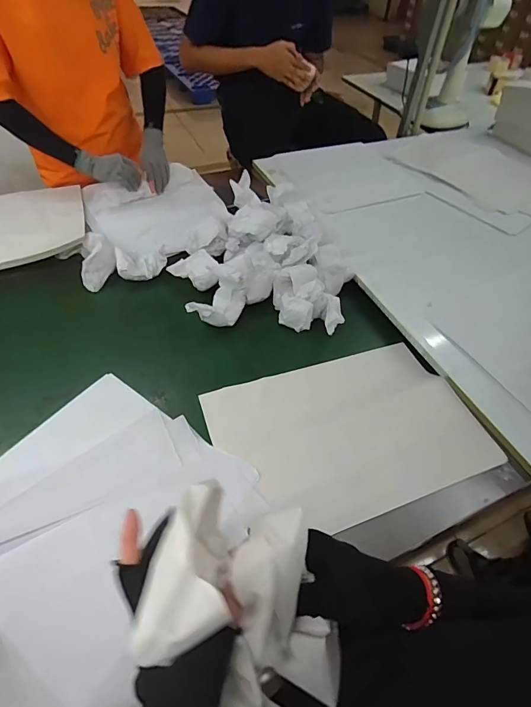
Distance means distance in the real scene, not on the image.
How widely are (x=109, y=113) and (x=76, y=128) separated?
0.105 meters

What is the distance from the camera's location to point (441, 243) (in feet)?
3.906

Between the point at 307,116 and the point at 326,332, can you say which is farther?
the point at 307,116

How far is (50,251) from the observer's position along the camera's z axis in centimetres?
101.7

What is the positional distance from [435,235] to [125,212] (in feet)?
3.020

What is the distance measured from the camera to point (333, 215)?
1256 mm

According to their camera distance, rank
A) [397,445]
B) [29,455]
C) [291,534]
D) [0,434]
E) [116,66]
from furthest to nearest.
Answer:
1. [116,66]
2. [397,445]
3. [0,434]
4. [29,455]
5. [291,534]

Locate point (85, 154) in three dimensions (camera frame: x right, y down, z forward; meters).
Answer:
(-0.482, -0.533, 1.045)

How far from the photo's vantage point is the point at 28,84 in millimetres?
988

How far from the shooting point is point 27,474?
61.8 centimetres

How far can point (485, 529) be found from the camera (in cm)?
133.8

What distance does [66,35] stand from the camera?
975mm

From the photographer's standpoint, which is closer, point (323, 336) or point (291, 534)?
point (291, 534)

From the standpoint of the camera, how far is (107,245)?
0.956 m

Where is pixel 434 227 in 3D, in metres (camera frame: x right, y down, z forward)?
(0.518, -0.385, 1.192)

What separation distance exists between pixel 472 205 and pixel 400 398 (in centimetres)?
75.7

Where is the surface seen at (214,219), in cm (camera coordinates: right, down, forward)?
(-13.5, -35.4, 102.6)

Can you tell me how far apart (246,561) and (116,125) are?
4.122ft

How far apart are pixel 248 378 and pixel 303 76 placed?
1222mm

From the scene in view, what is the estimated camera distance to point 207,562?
0.275 meters

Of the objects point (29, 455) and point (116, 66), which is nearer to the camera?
point (29, 455)

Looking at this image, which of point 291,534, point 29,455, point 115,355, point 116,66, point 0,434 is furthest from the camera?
point 116,66

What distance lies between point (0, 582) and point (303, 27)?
198.6 cm
